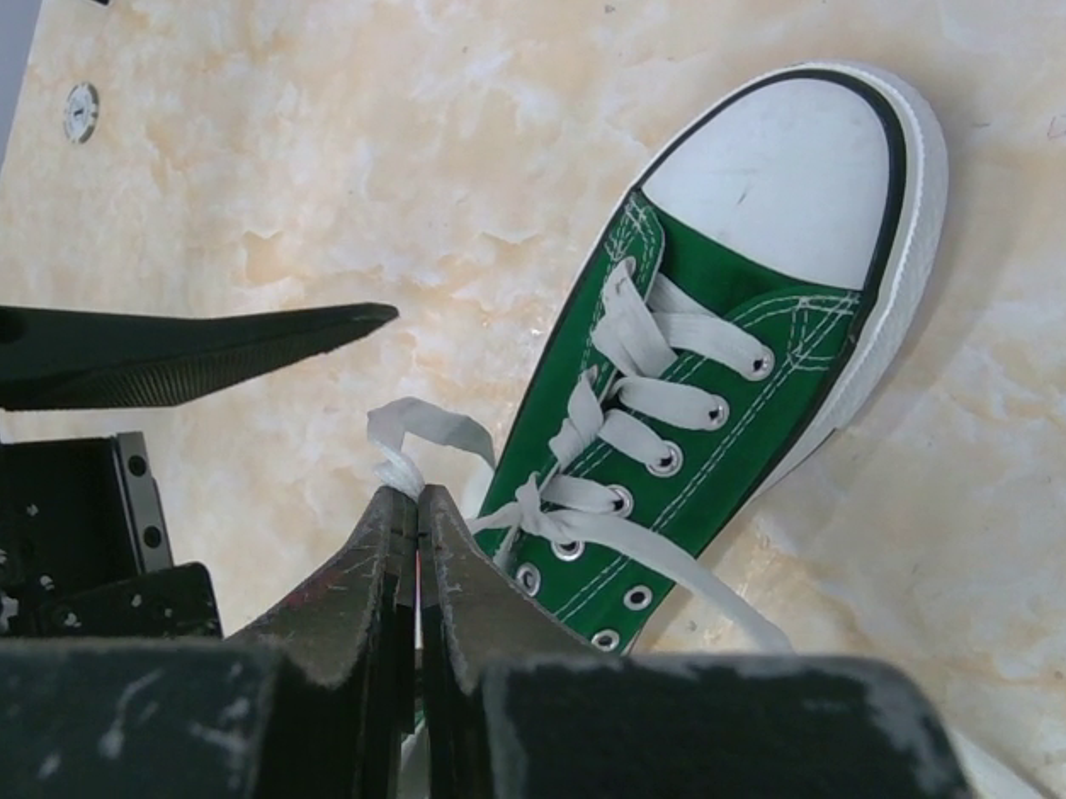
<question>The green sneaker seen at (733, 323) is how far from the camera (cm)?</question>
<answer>The camera is 18.9 centimetres from the green sneaker seen at (733, 323).</answer>
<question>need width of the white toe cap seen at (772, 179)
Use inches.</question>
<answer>Maybe 2.2 inches.</answer>
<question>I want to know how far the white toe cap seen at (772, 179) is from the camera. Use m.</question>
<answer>0.192 metres, roughly.</answer>
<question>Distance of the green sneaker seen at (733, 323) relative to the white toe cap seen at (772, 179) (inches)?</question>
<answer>Close to 1.6 inches.</answer>
